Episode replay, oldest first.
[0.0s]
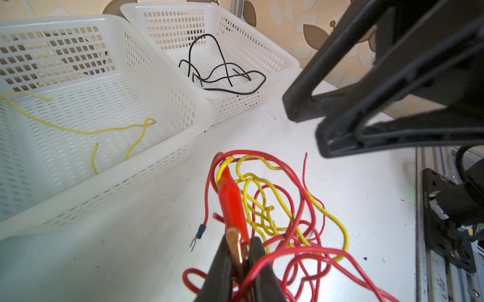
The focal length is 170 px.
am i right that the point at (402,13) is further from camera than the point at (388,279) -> nope
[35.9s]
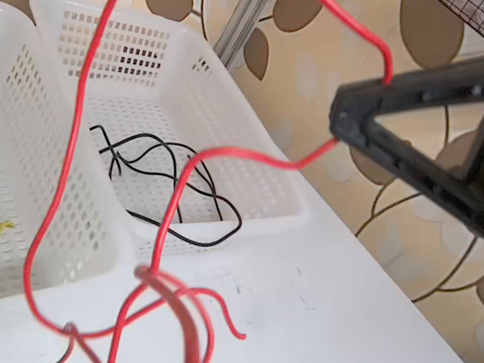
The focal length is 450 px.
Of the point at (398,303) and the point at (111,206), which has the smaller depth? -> point at (111,206)
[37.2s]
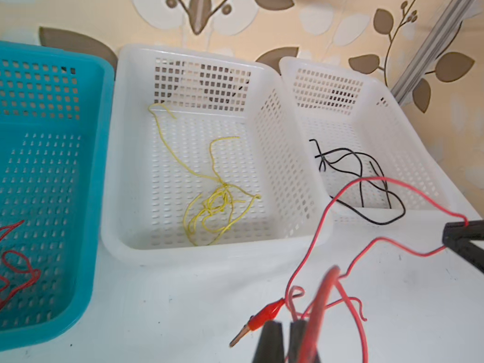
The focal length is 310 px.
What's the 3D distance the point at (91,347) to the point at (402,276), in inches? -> 17.4
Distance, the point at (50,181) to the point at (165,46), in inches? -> 9.8
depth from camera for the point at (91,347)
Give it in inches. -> 14.2
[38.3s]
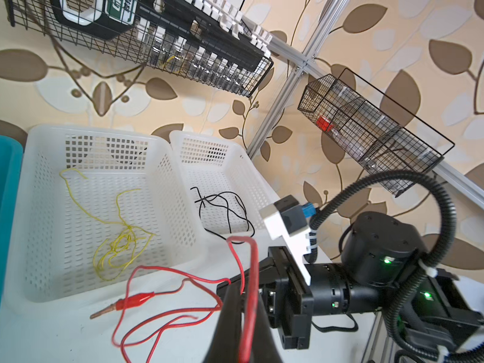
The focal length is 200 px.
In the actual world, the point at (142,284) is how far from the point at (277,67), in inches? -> 27.2
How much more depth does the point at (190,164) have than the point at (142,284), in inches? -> 14.4
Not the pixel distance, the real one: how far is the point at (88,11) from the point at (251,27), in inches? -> 9.0
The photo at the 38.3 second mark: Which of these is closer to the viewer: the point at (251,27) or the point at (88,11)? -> point at (88,11)
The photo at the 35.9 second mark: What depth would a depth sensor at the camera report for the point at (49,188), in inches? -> 16.3
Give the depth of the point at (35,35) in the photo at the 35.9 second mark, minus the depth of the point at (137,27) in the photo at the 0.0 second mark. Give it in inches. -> 5.6
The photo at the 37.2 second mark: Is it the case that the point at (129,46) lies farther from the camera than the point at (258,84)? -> nope
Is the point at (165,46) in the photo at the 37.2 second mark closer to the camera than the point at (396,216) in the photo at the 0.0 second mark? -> nope
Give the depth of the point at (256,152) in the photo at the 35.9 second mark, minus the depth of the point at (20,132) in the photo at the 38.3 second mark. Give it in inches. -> 7.6
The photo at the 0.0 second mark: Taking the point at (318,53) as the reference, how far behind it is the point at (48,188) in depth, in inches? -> 6.1
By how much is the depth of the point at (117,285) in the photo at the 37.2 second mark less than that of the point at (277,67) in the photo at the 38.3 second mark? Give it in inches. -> 11.4
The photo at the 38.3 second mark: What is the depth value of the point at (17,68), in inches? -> 12.9
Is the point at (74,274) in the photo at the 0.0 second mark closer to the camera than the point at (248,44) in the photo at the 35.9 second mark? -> yep
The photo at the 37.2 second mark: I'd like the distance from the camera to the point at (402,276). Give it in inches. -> 19.4
